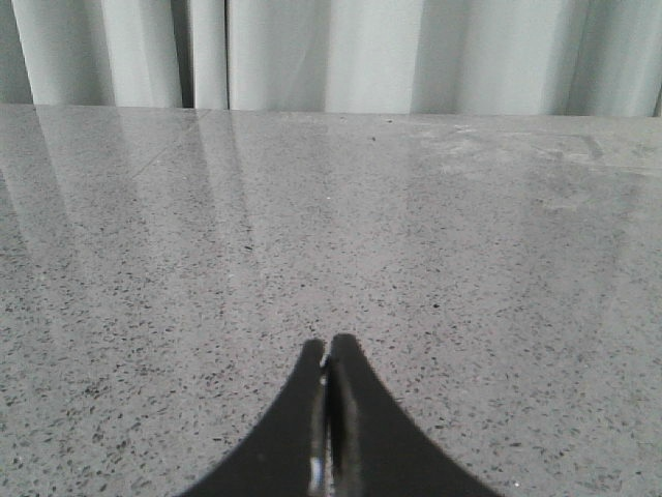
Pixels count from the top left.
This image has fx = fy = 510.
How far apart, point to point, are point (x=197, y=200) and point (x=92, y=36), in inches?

16

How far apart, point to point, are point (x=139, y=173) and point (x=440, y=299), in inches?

12

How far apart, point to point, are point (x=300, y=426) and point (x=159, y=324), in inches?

8

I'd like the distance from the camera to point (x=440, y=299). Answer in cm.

28

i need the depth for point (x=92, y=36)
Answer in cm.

66

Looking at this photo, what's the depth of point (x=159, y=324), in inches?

10

